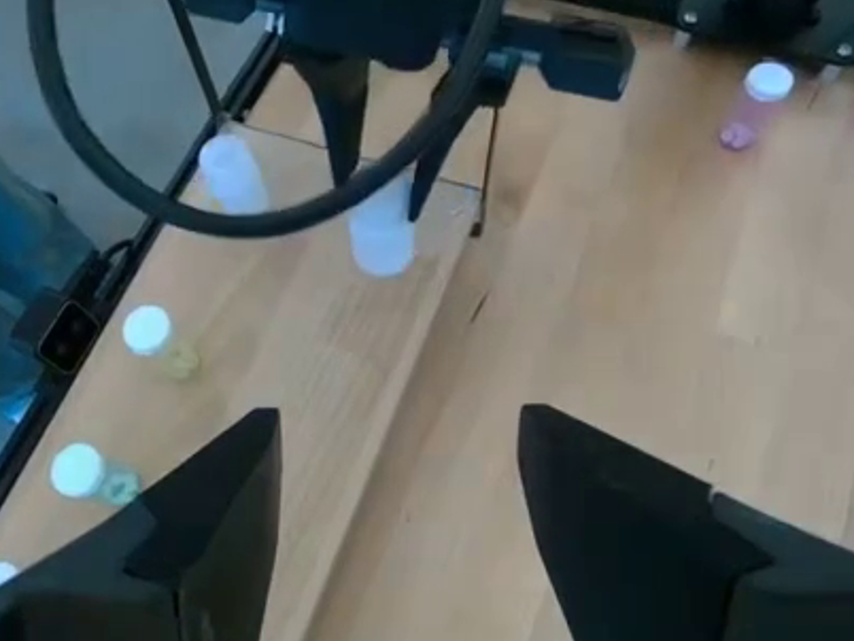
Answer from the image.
forward distance from the fingertips along the approach axis to the white bottle at (381, 228) - 24 cm
